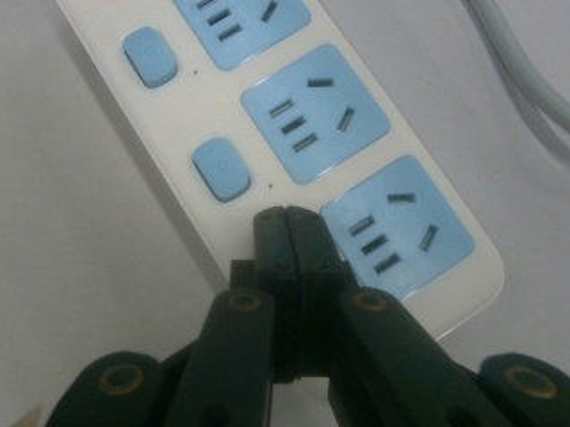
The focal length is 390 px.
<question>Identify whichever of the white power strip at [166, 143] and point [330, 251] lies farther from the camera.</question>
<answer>The white power strip at [166, 143]</answer>
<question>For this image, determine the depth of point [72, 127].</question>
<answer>13.9 cm</answer>
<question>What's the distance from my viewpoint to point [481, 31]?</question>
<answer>15.8 cm</answer>
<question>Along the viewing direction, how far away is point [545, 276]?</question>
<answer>14.7 cm</answer>
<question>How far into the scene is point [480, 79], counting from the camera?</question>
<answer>15.5 cm</answer>
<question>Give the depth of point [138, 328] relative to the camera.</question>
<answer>13.1 cm</answer>
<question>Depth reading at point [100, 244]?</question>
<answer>13.4 cm</answer>
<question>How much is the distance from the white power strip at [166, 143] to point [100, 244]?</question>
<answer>5.0 cm</answer>
